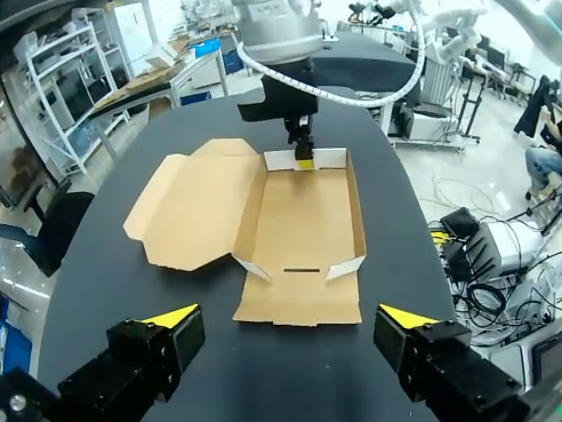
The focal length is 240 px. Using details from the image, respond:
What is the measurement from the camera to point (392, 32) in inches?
100.41

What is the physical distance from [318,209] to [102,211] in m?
0.47

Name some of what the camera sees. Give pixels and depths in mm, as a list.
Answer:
- box [298, 224]: 344 mm

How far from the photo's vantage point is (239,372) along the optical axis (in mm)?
221

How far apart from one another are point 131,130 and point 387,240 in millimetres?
3168

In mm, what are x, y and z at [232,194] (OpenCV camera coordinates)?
(-70, -23, 342)

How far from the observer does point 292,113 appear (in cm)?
30.4

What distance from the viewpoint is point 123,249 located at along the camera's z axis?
0.36 meters

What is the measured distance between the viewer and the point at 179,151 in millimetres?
534

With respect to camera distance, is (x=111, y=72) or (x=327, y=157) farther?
(x=111, y=72)

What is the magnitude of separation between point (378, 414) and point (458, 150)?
2123 millimetres

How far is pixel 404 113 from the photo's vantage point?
4.771ft

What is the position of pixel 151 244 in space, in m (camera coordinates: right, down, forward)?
(-0.174, 0.042, 0.287)

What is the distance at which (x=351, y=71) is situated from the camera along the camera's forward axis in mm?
1005

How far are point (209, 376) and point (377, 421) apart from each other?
195 mm

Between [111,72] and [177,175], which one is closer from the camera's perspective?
[177,175]

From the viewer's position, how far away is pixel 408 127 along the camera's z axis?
4.839 feet

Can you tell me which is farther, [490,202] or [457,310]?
[490,202]
